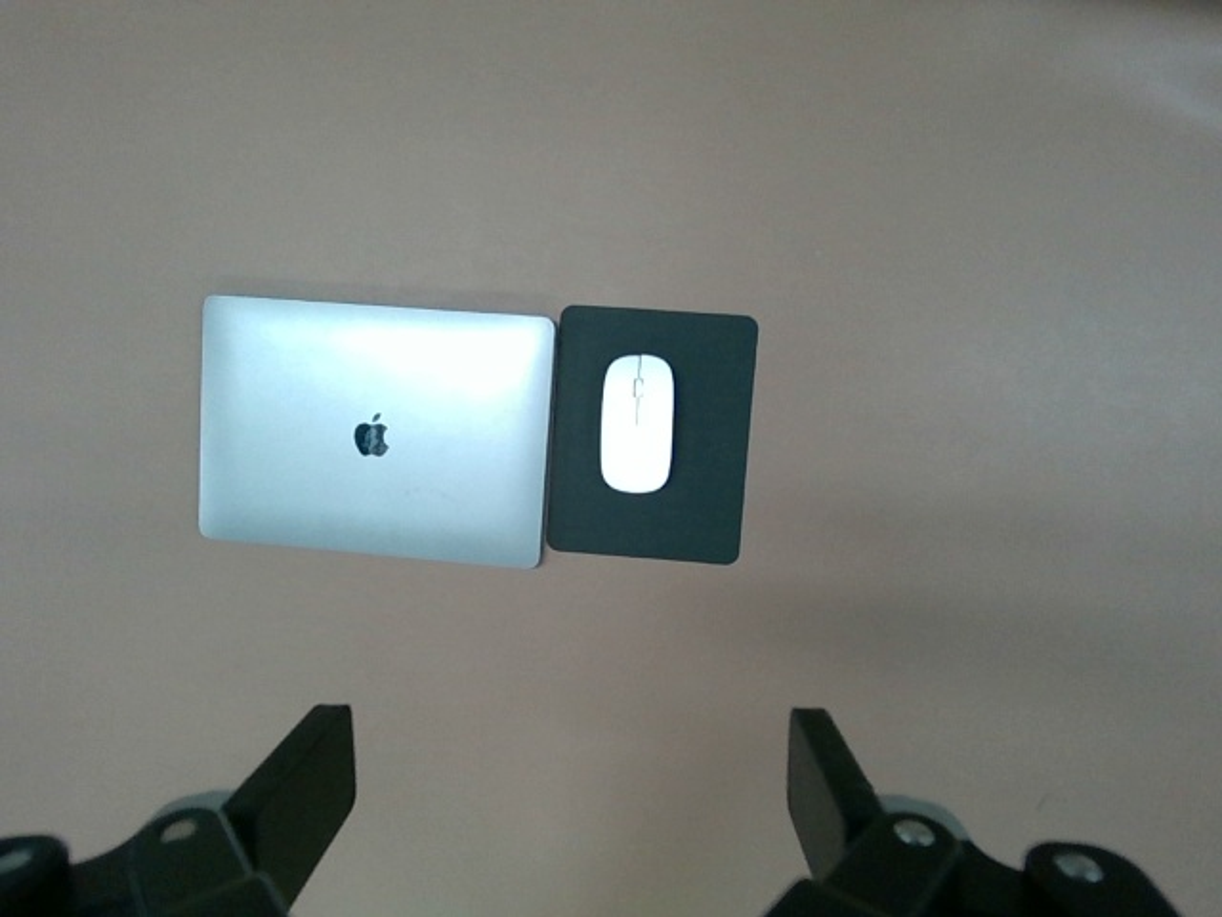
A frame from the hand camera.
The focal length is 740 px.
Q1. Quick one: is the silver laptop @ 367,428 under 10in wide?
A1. yes

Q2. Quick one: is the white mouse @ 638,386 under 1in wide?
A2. no

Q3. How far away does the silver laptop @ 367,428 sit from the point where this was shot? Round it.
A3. 63cm

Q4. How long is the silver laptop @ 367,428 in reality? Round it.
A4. 30cm

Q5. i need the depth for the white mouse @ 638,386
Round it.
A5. 61cm

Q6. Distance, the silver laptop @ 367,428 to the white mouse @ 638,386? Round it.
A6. 23cm

